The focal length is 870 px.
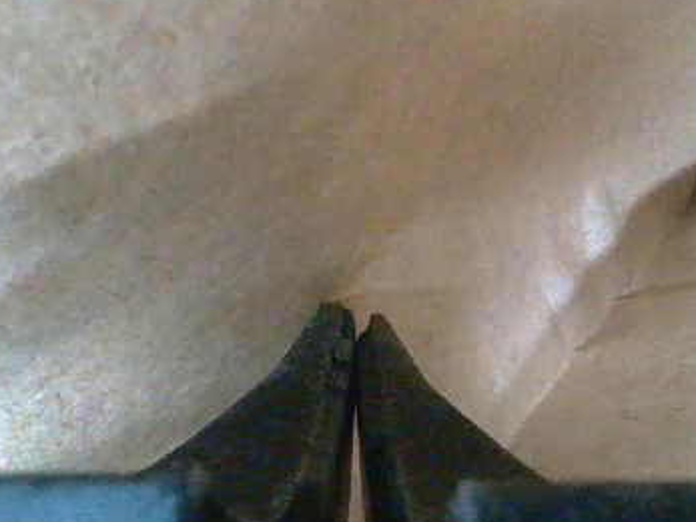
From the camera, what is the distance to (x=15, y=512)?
3.3 centimetres

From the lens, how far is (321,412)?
0.097m

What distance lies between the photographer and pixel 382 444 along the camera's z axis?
0.089 meters

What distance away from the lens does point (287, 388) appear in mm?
104

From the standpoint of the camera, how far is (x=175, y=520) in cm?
3.4

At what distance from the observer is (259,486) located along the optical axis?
7.6cm

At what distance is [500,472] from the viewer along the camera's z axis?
8.1 centimetres

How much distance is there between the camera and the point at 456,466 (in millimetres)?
81
